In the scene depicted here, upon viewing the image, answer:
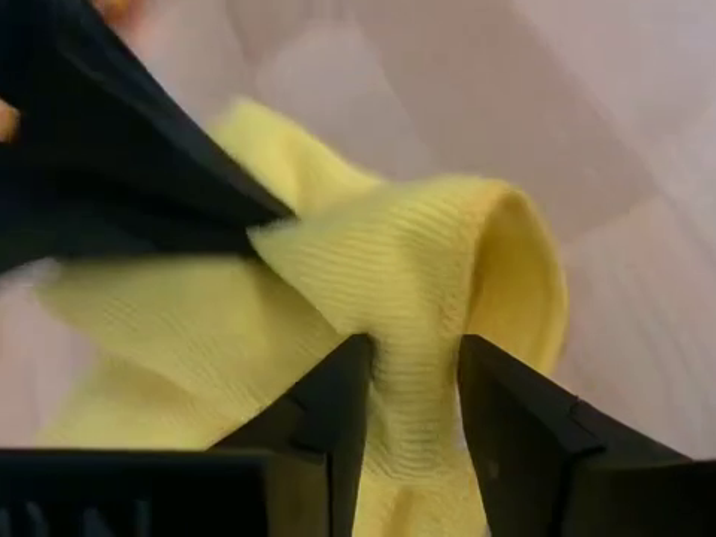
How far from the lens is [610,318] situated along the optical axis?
0.127 m

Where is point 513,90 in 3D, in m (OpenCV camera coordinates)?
(0.051, -0.059, 0.157)

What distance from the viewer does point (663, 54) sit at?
0.141 meters

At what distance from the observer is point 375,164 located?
17.1 cm

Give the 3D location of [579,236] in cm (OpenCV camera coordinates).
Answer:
(6.3, -0.9, 13.6)

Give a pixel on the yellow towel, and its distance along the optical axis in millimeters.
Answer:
(410, 336), 108 millimeters

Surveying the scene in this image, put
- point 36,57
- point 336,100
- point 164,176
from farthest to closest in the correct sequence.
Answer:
point 336,100
point 164,176
point 36,57

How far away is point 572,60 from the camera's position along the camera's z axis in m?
0.152

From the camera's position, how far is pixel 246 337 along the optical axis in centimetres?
13.3

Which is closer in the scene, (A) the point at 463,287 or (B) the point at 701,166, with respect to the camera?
(A) the point at 463,287

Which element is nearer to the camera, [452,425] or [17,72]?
[17,72]

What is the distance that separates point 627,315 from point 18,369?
24.2cm

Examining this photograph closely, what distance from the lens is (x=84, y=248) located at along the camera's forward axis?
112 mm

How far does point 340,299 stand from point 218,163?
4.3cm

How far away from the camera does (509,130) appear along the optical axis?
0.505ft

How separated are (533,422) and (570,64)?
0.425 feet

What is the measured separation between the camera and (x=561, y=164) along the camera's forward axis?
144mm

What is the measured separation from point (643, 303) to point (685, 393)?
2.4 centimetres
